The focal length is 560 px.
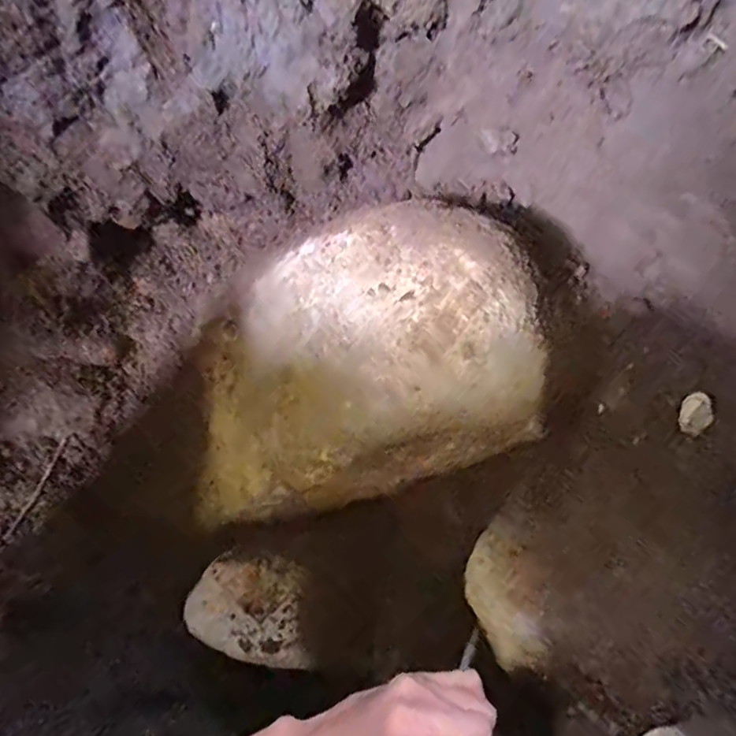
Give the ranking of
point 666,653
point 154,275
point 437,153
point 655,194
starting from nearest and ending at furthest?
point 666,653, point 655,194, point 437,153, point 154,275

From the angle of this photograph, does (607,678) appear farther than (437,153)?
No

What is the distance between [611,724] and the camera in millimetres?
366

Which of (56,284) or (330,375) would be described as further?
(56,284)

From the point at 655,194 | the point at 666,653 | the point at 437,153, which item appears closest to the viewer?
the point at 666,653

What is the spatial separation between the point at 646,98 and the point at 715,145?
0.06 m

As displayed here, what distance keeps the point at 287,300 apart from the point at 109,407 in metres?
0.22

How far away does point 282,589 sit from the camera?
1.546ft

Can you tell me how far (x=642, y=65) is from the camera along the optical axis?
369 mm

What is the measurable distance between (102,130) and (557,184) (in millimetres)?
356

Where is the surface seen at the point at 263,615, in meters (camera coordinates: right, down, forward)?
(-0.087, 0.206, 0.463)

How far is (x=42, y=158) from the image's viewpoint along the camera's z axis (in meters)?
0.42

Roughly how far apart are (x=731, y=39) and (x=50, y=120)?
46.8 centimetres

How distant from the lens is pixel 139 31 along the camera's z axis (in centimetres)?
38.5

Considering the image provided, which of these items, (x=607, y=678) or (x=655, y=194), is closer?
(x=607, y=678)

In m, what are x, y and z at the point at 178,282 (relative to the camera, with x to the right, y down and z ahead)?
(-0.188, -0.085, 0.553)

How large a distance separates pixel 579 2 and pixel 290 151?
0.23m

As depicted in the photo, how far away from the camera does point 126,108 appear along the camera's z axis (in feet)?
1.35

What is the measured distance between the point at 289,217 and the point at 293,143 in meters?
0.09

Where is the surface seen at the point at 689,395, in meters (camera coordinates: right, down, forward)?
(0.244, 0.021, 0.423)

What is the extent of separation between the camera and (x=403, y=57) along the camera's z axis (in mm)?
418

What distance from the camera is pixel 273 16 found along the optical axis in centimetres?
38.5

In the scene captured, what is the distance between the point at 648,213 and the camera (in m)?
0.42
